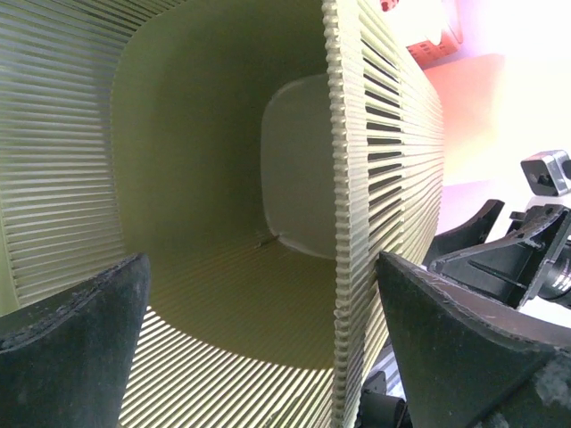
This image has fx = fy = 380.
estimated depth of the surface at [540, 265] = 33.9 cm.
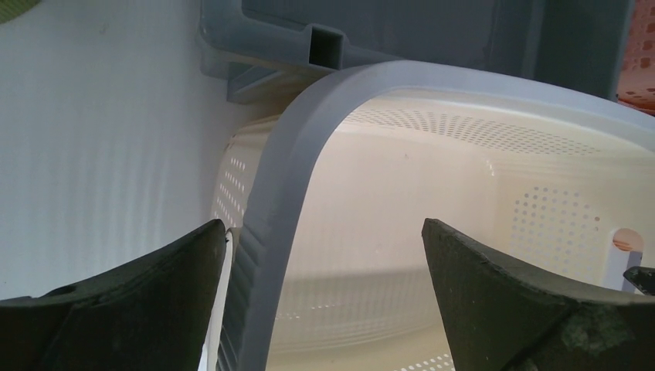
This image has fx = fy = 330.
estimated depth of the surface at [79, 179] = 23.0 cm.
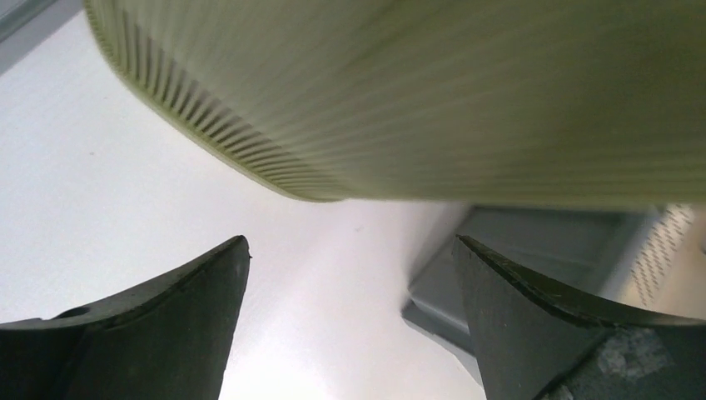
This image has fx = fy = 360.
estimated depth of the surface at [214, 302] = 11.2 cm.
